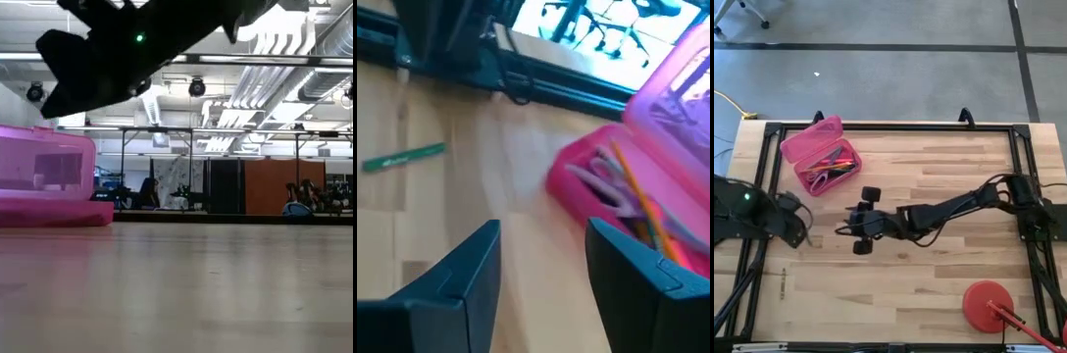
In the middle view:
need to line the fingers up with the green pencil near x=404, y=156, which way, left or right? left
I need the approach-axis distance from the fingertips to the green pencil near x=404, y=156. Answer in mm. roughly 165 millimetres
